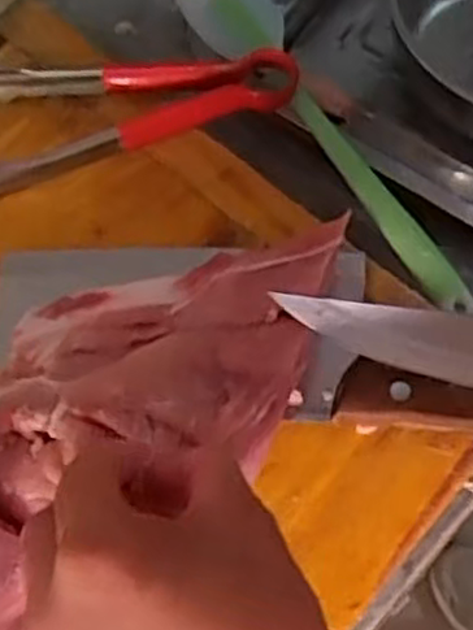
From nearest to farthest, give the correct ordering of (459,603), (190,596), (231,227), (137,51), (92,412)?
(190,596) < (92,412) < (231,227) < (137,51) < (459,603)

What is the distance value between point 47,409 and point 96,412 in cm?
2.5

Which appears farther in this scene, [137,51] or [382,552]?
[137,51]

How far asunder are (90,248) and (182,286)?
0.233 ft

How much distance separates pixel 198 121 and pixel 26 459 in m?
0.208

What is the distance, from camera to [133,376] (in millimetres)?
392

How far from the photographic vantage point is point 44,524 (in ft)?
1.010

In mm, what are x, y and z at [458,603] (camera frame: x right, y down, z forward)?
(303, 394, 1220)

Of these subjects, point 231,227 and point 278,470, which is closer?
point 278,470

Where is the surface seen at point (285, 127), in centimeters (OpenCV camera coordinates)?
(2.8, -10.8, 51.3)

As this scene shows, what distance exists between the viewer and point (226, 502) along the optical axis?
31.3 centimetres

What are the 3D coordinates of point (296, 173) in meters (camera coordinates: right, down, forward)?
(0.035, -0.081, 0.512)

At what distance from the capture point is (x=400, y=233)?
18.48 inches

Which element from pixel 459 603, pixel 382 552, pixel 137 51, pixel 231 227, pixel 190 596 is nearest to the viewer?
pixel 190 596

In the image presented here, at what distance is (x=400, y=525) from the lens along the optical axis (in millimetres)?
426

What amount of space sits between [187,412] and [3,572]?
98 mm

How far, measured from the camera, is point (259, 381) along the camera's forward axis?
38.9cm

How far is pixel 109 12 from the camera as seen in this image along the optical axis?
1.762 ft

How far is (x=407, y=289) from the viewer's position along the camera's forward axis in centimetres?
45.9

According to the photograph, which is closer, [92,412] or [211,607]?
[211,607]

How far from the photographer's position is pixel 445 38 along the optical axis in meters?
0.542

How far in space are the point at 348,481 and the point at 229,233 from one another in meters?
0.145

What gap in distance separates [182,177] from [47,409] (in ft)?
0.519
